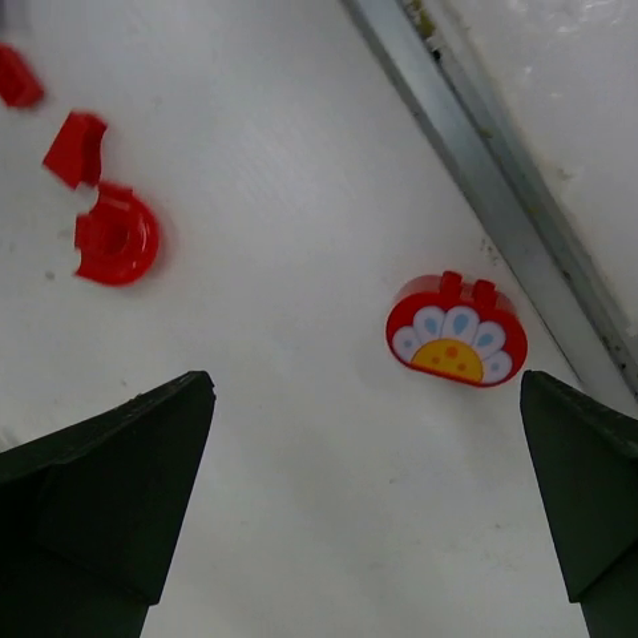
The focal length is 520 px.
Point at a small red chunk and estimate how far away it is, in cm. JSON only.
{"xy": [76, 146], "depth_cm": 24.1}
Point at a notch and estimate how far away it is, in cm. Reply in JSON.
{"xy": [116, 237], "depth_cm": 25.4}
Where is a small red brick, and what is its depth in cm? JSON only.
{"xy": [9, 75], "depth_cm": 23.9}
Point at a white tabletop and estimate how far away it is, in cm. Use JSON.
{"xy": [286, 439], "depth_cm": 29.5}
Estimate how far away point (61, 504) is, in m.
0.083
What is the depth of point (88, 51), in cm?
23.9
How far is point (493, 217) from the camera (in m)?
0.241
